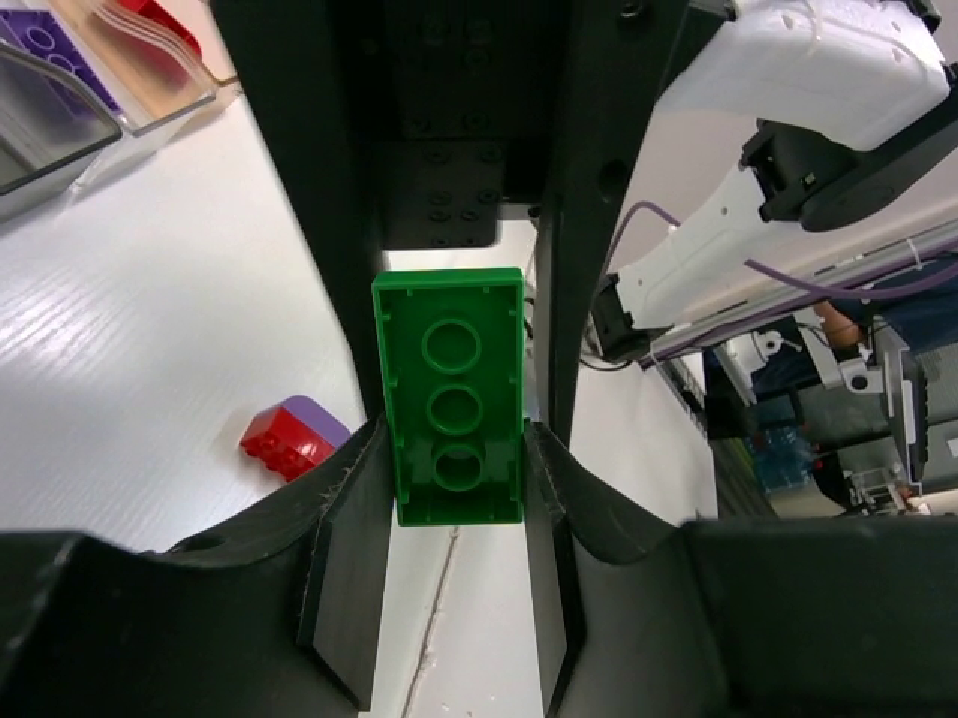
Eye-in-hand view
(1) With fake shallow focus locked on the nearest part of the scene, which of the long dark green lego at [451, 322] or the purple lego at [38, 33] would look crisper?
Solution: The long dark green lego.
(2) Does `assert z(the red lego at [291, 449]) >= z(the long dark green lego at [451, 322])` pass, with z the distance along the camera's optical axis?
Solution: Yes.
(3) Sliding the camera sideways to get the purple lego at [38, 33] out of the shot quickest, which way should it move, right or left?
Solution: Right.
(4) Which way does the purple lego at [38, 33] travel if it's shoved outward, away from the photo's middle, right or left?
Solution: Left.
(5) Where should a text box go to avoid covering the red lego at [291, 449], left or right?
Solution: Right.
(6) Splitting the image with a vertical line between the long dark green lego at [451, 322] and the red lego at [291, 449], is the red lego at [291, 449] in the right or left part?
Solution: Left.
